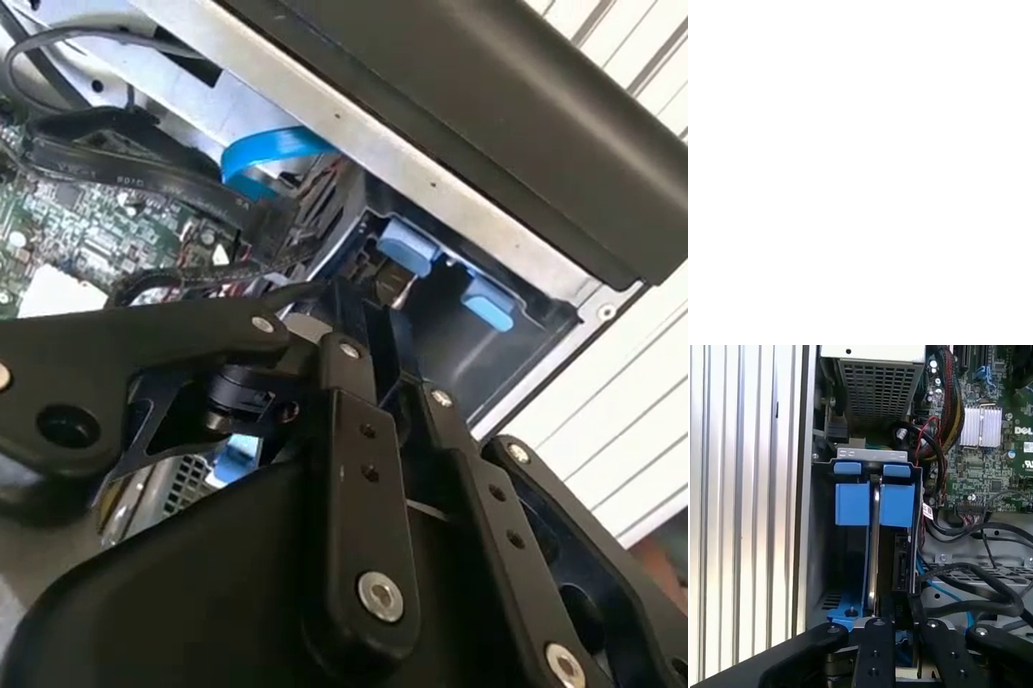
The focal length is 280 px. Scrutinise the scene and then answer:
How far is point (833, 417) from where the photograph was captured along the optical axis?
0.203 m

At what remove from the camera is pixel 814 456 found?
175mm

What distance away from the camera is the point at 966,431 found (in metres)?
0.307

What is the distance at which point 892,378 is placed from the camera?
187 millimetres

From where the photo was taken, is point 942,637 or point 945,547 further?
point 945,547

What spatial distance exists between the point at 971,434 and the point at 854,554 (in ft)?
0.610

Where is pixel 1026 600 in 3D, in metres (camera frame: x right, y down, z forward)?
(0.143, 0.073, 0.235)

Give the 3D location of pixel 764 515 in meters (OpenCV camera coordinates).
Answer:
(-0.111, -0.001, 0.331)

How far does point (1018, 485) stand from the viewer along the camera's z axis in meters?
0.311

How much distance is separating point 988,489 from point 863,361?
212 millimetres

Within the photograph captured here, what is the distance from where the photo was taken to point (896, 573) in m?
0.183

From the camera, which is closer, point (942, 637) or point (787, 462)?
point (942, 637)

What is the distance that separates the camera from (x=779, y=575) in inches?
13.02

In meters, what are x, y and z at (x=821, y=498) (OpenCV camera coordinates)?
(-0.027, -0.012, 0.194)

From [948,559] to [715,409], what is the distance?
0.319 m

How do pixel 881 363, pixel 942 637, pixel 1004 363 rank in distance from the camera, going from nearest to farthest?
pixel 942 637, pixel 881 363, pixel 1004 363

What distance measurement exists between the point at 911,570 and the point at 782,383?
0.886 ft

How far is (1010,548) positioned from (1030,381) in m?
0.180

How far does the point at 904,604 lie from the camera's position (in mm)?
143

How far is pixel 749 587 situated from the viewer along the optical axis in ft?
1.085

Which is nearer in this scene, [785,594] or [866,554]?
[866,554]

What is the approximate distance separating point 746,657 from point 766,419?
276mm

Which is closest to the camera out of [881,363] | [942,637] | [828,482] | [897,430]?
[942,637]
